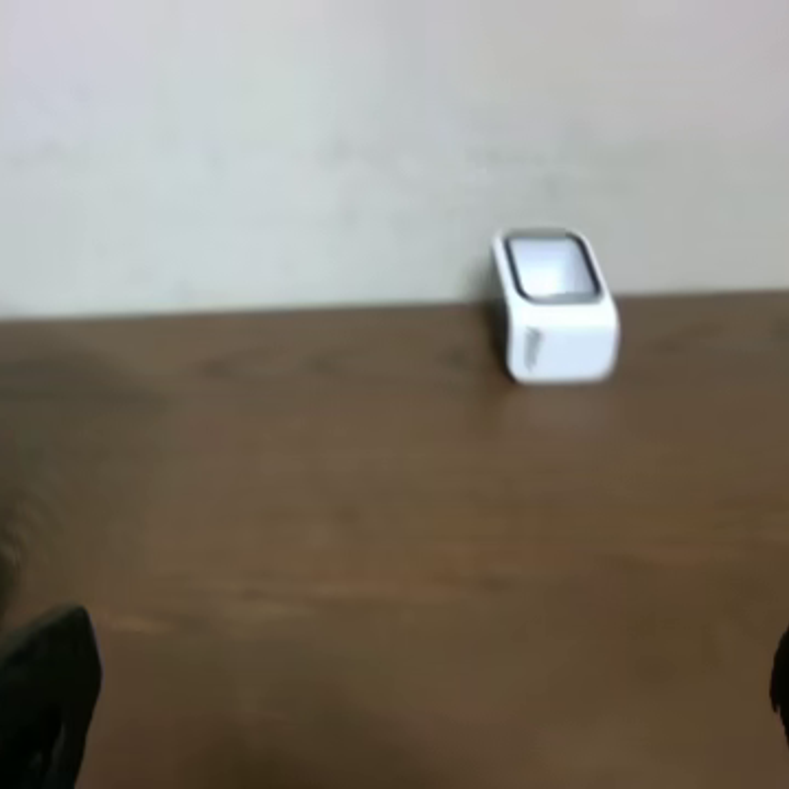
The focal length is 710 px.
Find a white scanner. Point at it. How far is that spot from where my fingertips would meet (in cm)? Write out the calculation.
Where the fingertips would meet: at (426, 647), depth ≈ 9.5 cm
White scanner: at (553, 307), depth ≈ 54.1 cm
Ahead = object depth - fingertip depth = 54.1 - 9.5 = 44.6 cm
Right of the fingertips ≈ 9.2 cm
Down from the fingertips ≈ -10.0 cm
Total distance = sqrt(ahead^2 + right^2 + down^2) = sqrt(44.6^2 + 9.2^2 + (-10.0)^2) = 46.6 cm
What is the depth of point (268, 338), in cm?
60.4
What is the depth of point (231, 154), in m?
0.57
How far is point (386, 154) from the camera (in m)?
0.59
